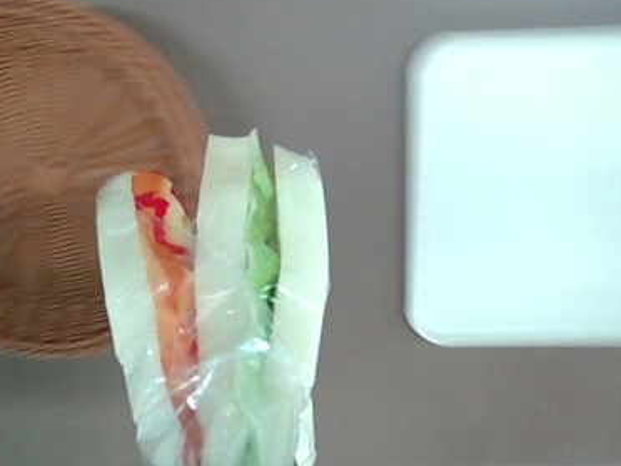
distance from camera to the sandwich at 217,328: 0.136 m.
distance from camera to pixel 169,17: 0.520 m.
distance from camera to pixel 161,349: 0.134 m.
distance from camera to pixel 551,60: 0.527 m.
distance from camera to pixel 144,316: 0.138 m.
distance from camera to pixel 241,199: 0.156 m.
